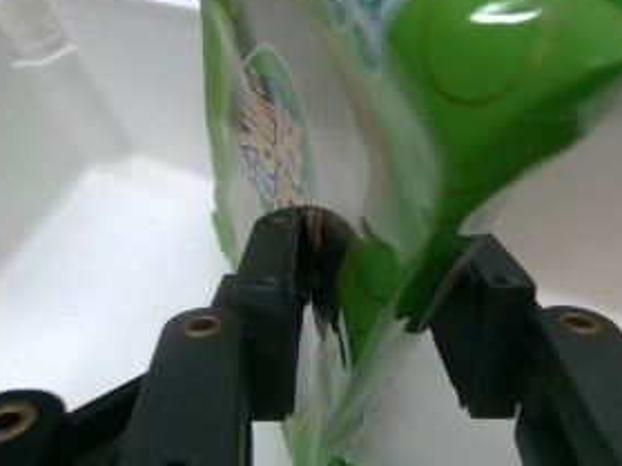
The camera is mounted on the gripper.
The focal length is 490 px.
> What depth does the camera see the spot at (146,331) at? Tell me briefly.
Estimated at 0.179 m.
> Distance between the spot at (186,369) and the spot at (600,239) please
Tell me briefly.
Roughly 0.122 m in a straight line.
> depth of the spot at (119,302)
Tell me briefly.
Roughly 0.188 m from the viewpoint.
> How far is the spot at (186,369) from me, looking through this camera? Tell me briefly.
Estimated at 0.063 m.
